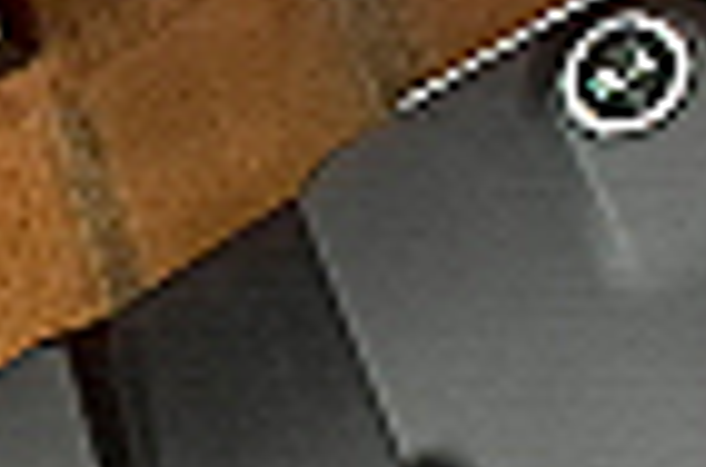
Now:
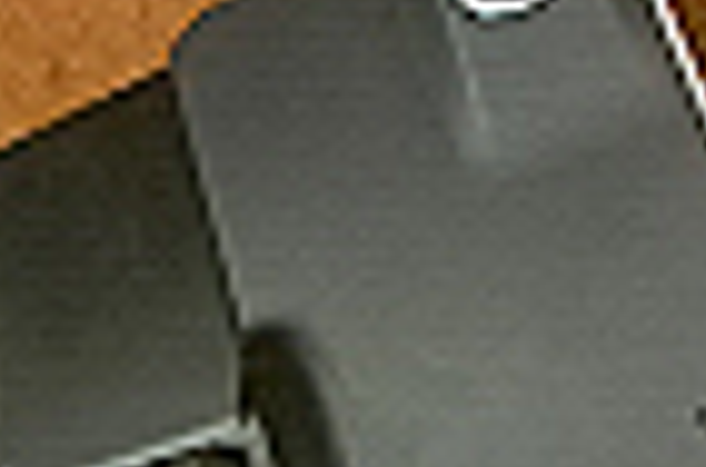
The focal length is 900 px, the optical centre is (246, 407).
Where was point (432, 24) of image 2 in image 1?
[556, 148]
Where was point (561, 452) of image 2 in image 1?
out of view
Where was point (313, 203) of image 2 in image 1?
[458, 334]
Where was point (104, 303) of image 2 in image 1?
[264, 435]
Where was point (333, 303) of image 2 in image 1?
[490, 432]
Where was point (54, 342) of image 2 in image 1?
out of view
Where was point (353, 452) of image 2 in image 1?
out of view
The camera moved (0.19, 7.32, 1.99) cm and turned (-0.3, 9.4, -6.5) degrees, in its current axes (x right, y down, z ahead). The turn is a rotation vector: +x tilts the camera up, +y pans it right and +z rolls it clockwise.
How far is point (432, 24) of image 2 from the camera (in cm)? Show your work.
Match in image 1: (556, 148)
Lens distortion: small
Corrected for the turn = (556, 148) rotated by (0.3, -9.4, 6.5) degrees = (425, 181)
Disparity in y = 181 - 24 = 157 px
Pixels from centre = 181 - 407 = -226 px
Depth = (focal length * move down - pixels from centre * move ahead) / disparity = (900 * 7.32 - (-226) * 1.99) / 157 = (6588 - (-449.74)) / 157 = 7037.74 / 157 = 44.8 cm
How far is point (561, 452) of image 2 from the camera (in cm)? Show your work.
Match in image 1: out of view, so can't triangulate
Depth by eye ≈ 41.9 cm
